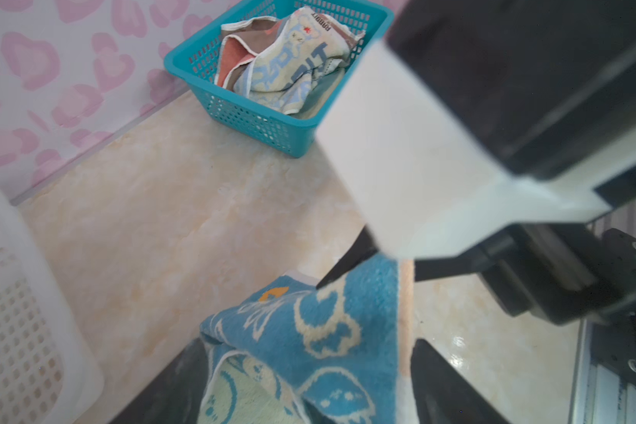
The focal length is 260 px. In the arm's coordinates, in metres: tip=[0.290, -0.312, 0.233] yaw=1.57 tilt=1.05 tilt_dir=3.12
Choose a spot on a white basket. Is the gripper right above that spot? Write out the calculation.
White basket: at (25, 378)
Where the gripper would land: (301, 364)
Offset right in the image ≈ -0.282 m
Offset up in the image ≈ 0.000 m
Image right, in the arm's axes = (cos(yaw), sin(yaw)) = (cos(1.57), sin(1.57)) = (0.001, 1.000)
Image up, in the arm's axes = (-sin(yaw), cos(yaw)) = (-1.000, 0.001)
Move = offset right × image right + offset up × image up = -0.282 × (0.001, 1.000) + 0.000 × (-1.000, 0.001) = (0.000, -0.282) m
New position = tip + move = (0.290, -0.312) + (0.000, -0.282) = (0.290, -0.594) m
Length of the move = √(0.000² + (-0.282)²) = 0.282 m
Lined up (within 0.02 m)? 0.282 ≥ 0.02, so no
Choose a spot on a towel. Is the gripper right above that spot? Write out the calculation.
Towel: at (276, 57)
Where the gripper would land: (301, 364)
Offset right in the image ≈ -0.043 m
Offset up in the image ≈ 0.428 m
Image right, in the arm's axes = (cos(yaw), sin(yaw)) = (cos(1.57), sin(1.57)) = (0.001, 1.000)
Image up, in the arm's axes = (-sin(yaw), cos(yaw)) = (-1.000, 0.001)
Move = offset right × image right + offset up × image up = -0.043 × (0.001, 1.000) + 0.428 × (-1.000, 0.001) = (-0.428, -0.043) m
New position = tip + move = (0.290, -0.312) + (-0.428, -0.043) = (-0.138, -0.355) m
Length of the move = √((-0.428)² + (-0.043)²) = 0.430 m
Lined up (within 0.02 m)? 0.430 ≥ 0.02, so no
